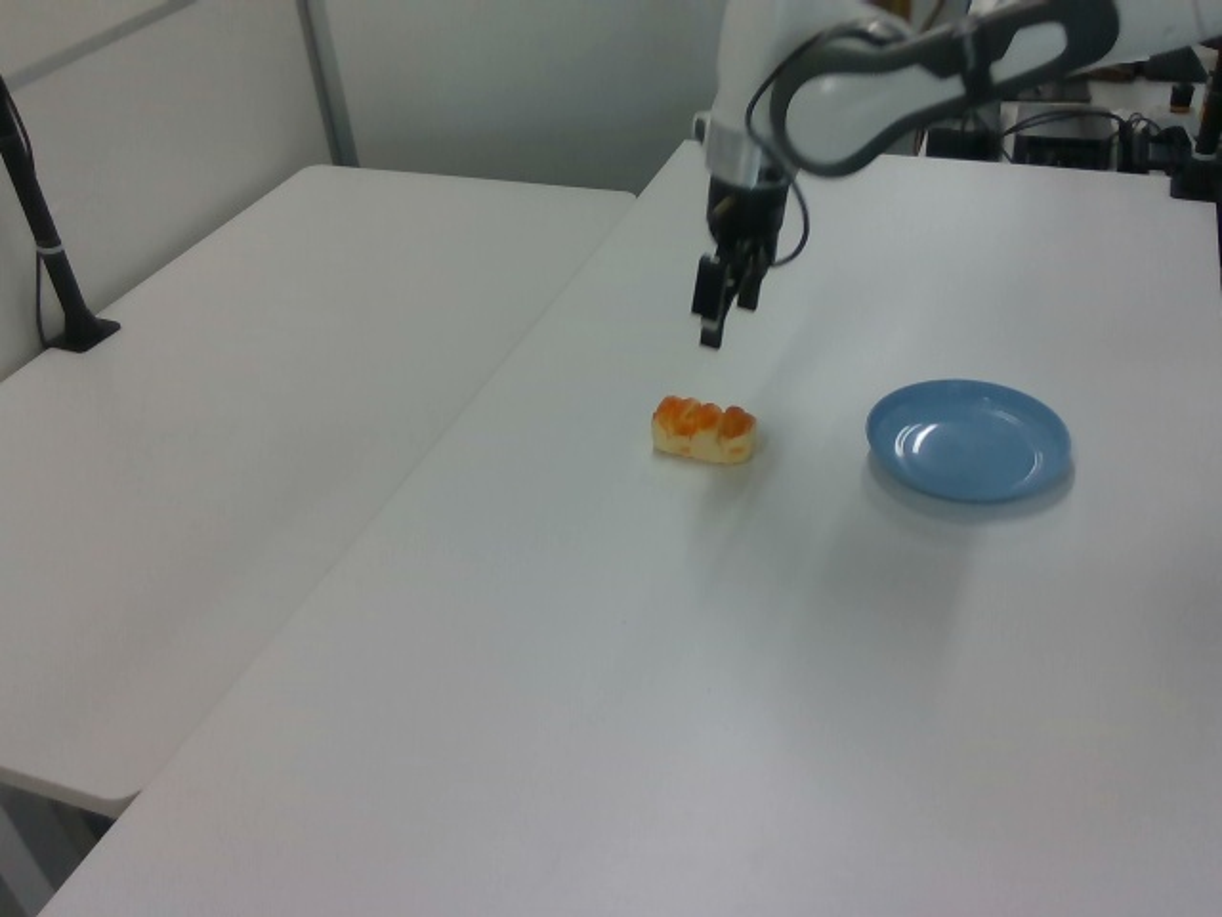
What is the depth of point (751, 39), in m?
0.98
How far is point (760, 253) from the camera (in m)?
1.14
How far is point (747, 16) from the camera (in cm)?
97.6
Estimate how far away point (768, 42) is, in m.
0.98
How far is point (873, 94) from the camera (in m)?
0.89
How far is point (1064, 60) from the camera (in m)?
0.84
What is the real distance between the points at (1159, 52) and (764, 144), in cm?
31.9
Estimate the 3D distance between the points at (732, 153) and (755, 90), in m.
0.06
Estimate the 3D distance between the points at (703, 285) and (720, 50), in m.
0.21
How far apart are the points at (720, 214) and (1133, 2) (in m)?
0.39
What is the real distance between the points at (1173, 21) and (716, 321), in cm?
45.8
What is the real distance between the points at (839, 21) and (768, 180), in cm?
14.7
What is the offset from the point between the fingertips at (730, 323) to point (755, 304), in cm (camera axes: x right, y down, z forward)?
2.9, -2.3, 2.5
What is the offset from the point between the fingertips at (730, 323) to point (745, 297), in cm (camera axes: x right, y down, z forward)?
1.9, -3.1, 2.6
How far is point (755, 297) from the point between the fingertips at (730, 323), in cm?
4.6
